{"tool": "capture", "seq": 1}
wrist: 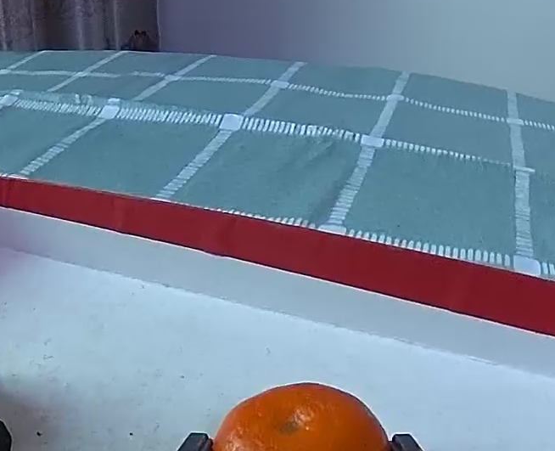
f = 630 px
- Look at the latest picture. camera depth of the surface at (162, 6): 1290 millimetres.
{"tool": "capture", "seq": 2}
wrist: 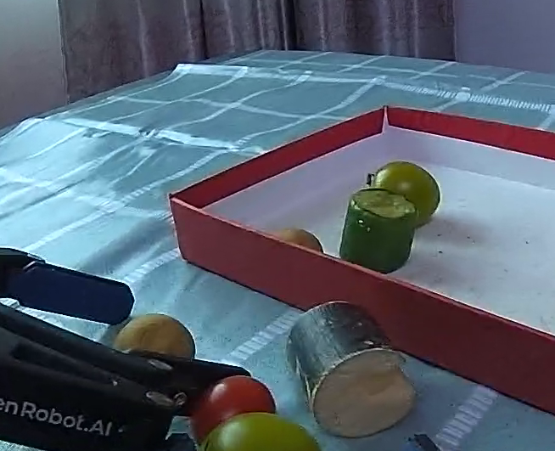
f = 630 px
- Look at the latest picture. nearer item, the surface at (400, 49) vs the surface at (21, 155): The surface at (21, 155).
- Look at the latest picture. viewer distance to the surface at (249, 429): 155 millimetres.
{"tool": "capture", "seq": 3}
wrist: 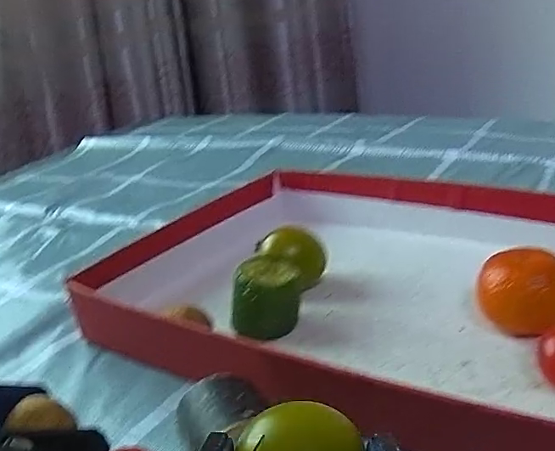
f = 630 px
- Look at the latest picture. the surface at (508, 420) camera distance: 175 millimetres.
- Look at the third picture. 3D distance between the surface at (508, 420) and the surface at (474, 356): 87 millimetres.
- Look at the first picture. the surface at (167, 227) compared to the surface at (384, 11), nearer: The surface at (167, 227).
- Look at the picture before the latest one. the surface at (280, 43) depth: 1172 millimetres.
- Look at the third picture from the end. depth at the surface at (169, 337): 224 millimetres.
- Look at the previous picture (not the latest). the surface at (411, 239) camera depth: 285 millimetres.
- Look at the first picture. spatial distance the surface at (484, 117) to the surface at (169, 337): 319 millimetres.
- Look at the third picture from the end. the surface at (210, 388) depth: 202 millimetres.
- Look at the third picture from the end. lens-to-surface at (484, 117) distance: 449 millimetres.
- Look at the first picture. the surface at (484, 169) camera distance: 364 millimetres.
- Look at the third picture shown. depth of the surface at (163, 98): 1149 millimetres.
